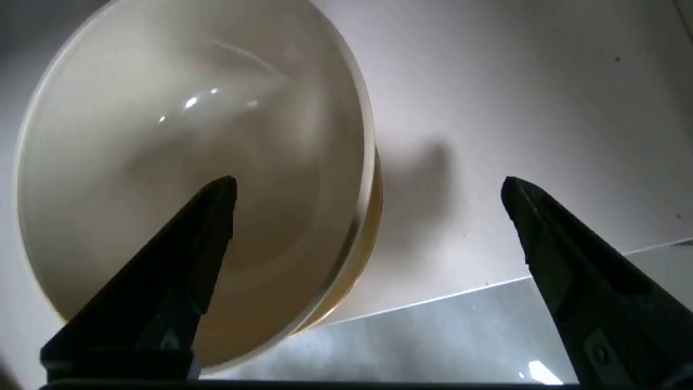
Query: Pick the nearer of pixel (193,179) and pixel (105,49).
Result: pixel (105,49)
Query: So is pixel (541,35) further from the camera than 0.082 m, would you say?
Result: yes
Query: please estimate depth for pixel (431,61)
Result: about 0.196 m
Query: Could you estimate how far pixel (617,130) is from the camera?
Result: about 0.169 m
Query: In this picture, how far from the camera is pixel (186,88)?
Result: about 0.165 m
